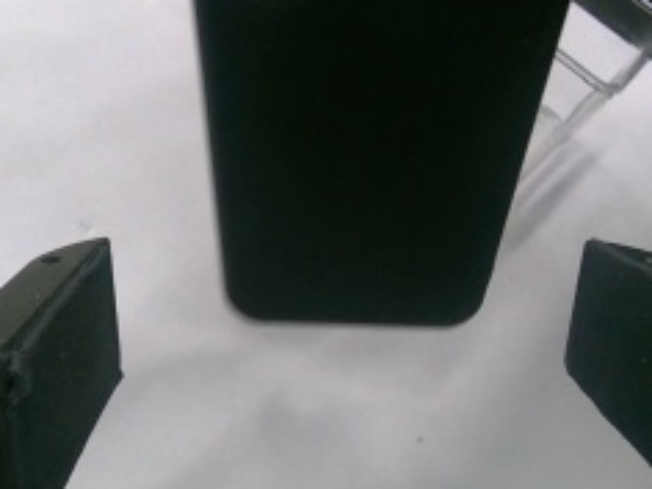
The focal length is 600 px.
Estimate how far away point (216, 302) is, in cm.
21.3
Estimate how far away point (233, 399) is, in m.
0.20
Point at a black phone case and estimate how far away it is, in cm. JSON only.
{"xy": [377, 51], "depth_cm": 12.1}
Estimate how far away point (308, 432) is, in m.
0.20
